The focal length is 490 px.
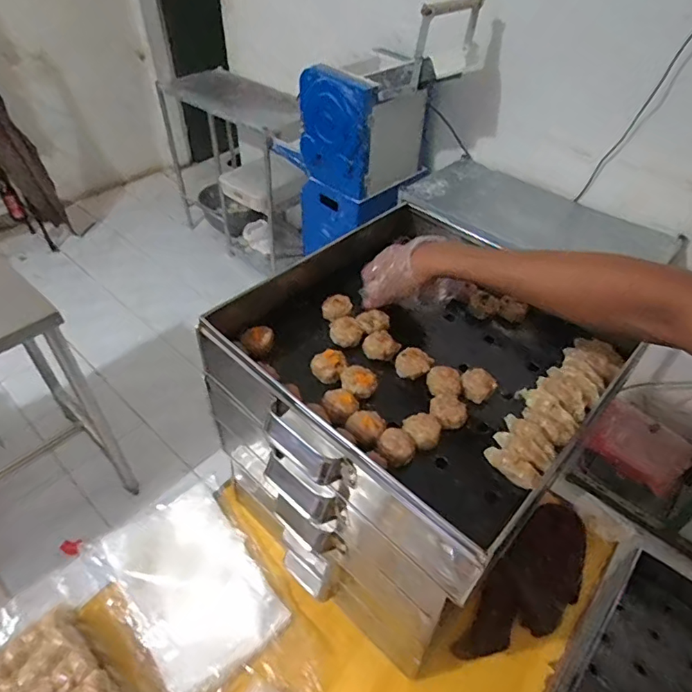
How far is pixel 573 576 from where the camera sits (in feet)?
2.575

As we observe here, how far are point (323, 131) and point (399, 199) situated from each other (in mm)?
336

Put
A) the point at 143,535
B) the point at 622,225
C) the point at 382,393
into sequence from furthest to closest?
the point at 622,225, the point at 143,535, the point at 382,393

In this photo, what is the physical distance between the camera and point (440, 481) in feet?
1.737

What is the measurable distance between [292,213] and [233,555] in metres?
2.034

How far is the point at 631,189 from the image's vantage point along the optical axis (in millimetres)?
1572

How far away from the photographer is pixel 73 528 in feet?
5.340

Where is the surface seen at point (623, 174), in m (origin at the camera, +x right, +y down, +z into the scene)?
(0.866, -0.535, 1.532)

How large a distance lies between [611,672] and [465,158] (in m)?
1.558

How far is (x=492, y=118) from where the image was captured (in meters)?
1.627

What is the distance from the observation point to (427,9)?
3.901 ft

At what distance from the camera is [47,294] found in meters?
2.342

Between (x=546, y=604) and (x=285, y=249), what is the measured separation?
2.201 m

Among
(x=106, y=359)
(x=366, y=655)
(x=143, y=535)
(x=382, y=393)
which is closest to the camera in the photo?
(x=382, y=393)

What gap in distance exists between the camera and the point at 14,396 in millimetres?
1967

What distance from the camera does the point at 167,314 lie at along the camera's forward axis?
232.1 cm

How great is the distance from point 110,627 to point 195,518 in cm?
18.4

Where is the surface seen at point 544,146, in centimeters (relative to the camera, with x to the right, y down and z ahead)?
(65.5, -66.1, 162.2)

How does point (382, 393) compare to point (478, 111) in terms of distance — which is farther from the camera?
point (478, 111)

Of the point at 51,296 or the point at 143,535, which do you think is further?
the point at 51,296

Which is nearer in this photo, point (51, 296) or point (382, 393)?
point (382, 393)

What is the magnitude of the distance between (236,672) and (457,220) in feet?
4.331

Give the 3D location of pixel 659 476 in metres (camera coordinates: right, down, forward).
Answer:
(1.045, 0.435, 1.662)
